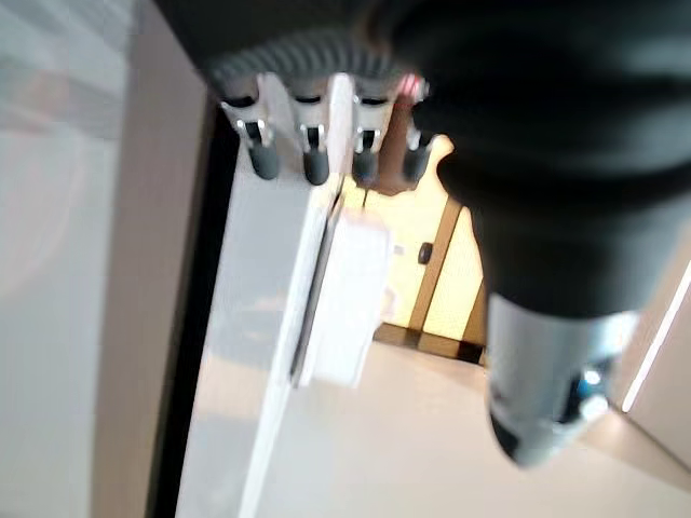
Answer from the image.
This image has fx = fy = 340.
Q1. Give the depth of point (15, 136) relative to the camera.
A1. Around 11.9 cm.

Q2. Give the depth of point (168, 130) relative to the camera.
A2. Around 14.6 cm.

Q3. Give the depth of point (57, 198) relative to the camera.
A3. Around 14.0 cm.

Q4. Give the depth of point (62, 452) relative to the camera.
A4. Around 23.6 cm.

